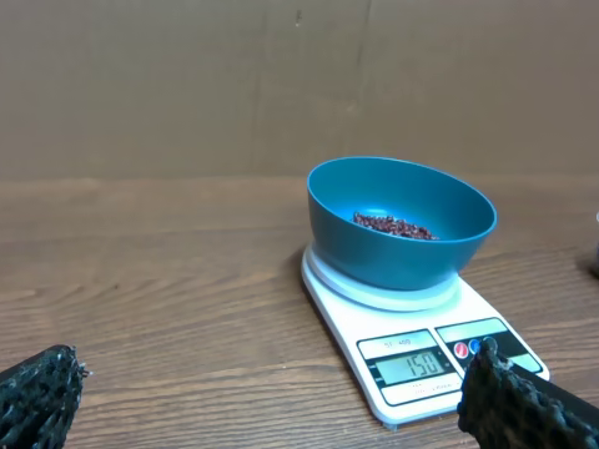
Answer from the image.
Lining my fingers up with the scale located at (342, 297) takes a sideways move of 5.6 cm right.
Moving straight along its axis, the tool tip reaches the level of the scale located at (342, 297) after 22.0 cm.
